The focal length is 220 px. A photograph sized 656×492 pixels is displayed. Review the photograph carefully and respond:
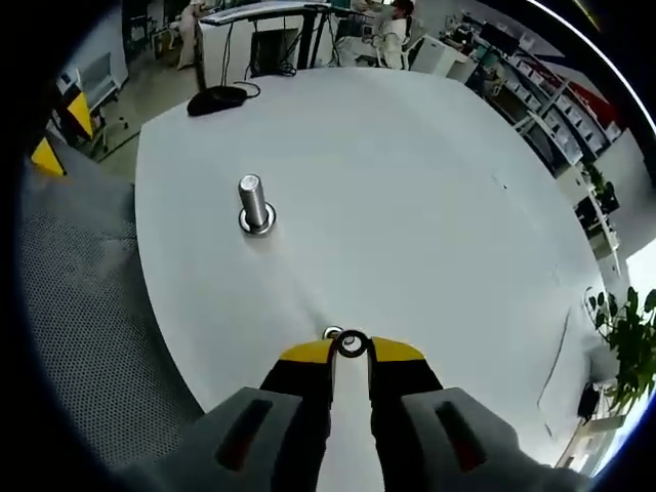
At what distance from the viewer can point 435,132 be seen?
0.360 metres

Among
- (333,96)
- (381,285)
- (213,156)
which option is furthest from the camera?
(333,96)

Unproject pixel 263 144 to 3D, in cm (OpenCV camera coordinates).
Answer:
(-10.5, -13.4, 25.5)

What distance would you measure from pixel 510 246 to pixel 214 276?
0.414m

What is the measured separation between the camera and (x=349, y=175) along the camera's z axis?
0.257 meters

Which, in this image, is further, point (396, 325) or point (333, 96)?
point (333, 96)

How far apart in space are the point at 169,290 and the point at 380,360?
20.1 centimetres

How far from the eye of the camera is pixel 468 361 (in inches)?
7.50

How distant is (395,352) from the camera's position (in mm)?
86

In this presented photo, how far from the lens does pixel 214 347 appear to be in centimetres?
15.1

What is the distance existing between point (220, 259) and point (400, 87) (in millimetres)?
551

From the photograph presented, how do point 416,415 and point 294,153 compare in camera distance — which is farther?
point 294,153

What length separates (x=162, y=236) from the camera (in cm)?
17.7

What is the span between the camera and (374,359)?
0.083m

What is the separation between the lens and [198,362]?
140 mm

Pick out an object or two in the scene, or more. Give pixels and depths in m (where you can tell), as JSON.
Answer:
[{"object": "black mouse", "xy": [212, 98], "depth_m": 0.255}, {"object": "small dark ring washer", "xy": [352, 344]}, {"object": "slim threaded stud", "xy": [331, 334]}]

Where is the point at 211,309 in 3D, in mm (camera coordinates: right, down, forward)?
(-119, 59, 164)

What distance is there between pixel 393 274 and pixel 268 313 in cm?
12.7
